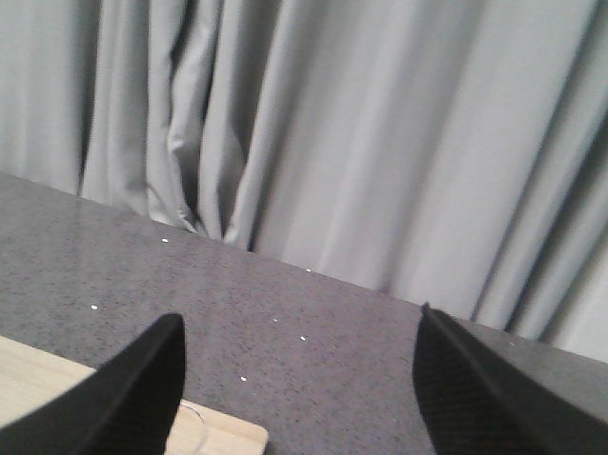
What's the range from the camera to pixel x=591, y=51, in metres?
About 0.527 metres from the camera.
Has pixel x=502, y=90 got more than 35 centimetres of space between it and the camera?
yes
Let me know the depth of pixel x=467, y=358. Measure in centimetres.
Its depth is about 8.9 centimetres.
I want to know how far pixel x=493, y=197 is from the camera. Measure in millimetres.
Its depth is about 605 millimetres.
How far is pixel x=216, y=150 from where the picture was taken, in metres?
About 0.651 metres.
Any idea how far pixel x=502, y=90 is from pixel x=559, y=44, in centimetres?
Close to 7.6 centimetres.
